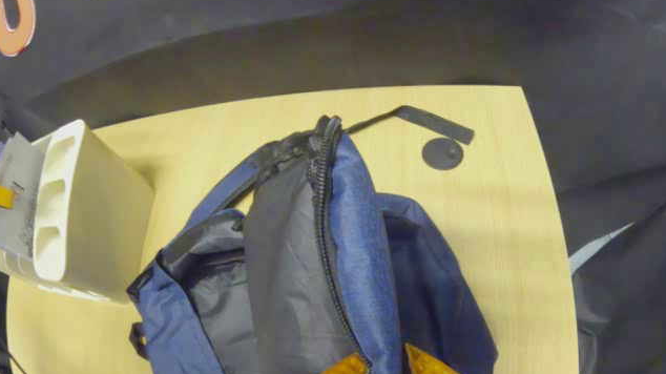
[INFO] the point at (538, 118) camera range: 512 mm.
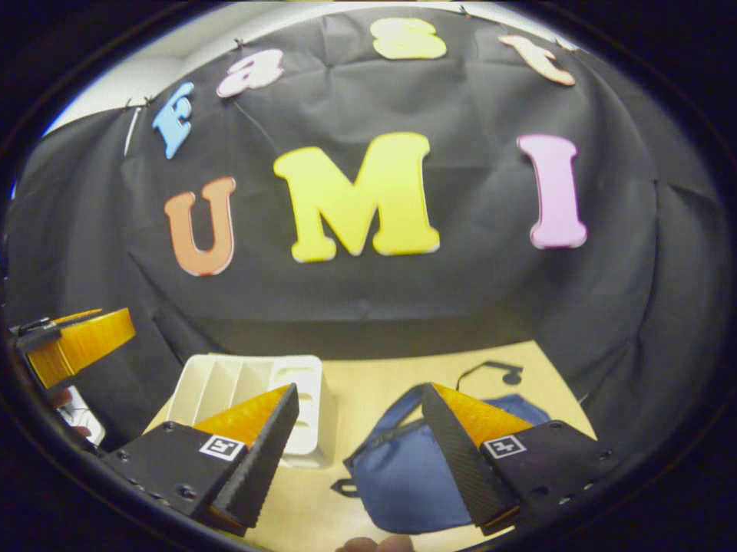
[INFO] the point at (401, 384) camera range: 608 mm.
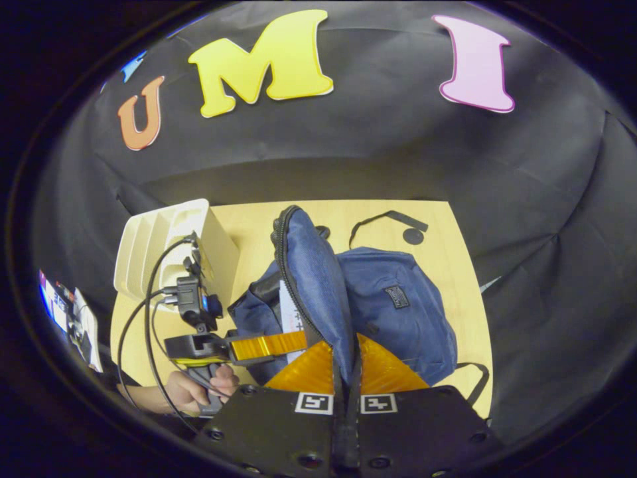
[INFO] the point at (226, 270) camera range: 503 mm.
